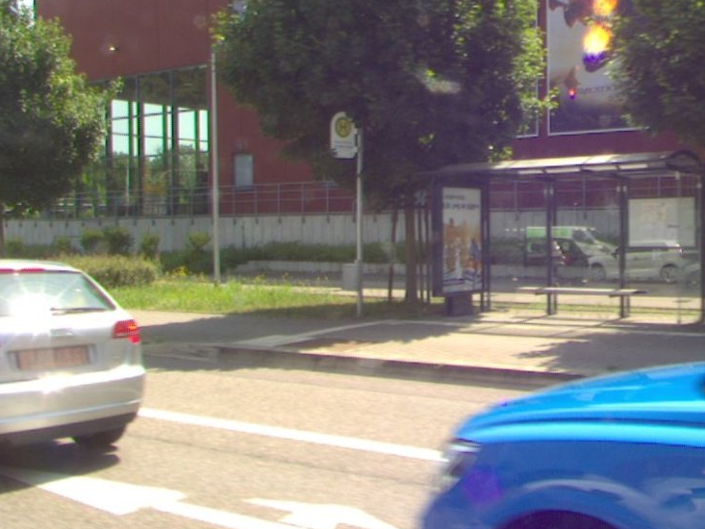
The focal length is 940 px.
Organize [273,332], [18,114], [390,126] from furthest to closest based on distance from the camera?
[18,114]
[390,126]
[273,332]

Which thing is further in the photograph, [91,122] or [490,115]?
[91,122]

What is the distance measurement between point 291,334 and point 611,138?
628 inches

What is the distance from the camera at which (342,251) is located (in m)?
31.2

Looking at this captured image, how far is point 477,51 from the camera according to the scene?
15811 mm

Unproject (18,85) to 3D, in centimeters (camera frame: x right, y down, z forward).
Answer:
(-875, -466, 2737)

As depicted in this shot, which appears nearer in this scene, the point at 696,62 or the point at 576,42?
the point at 696,62

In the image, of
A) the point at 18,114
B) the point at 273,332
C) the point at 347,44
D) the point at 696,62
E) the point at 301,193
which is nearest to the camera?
the point at 696,62

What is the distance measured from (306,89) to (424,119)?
6.77 ft

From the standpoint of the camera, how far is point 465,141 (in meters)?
16.1

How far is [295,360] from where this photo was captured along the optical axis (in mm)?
12662

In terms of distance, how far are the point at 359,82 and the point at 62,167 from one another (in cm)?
1419

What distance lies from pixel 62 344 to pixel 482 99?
33.6 feet

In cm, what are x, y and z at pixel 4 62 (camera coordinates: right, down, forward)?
(-894, -511, 2685)

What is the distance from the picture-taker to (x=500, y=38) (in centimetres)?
1579

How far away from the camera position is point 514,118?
17274mm

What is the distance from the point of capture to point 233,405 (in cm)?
960

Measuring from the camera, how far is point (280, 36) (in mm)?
15614

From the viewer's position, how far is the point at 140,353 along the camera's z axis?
736 centimetres

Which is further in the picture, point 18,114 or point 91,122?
point 91,122

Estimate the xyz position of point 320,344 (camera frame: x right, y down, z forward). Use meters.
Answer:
(-0.37, 1.04, 13.17)

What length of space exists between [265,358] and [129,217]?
93.3 ft

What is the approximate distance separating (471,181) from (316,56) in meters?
3.33
